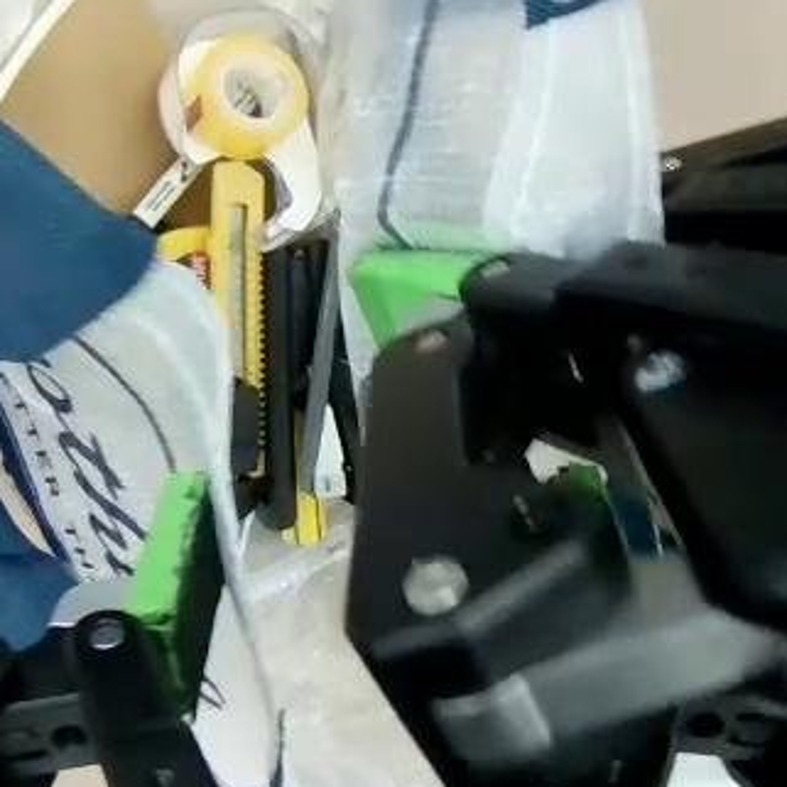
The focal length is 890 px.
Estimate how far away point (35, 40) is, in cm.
33.4
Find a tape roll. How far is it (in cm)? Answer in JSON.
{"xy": [246, 91], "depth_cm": 36.6}
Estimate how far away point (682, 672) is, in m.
0.071
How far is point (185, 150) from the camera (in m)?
0.358
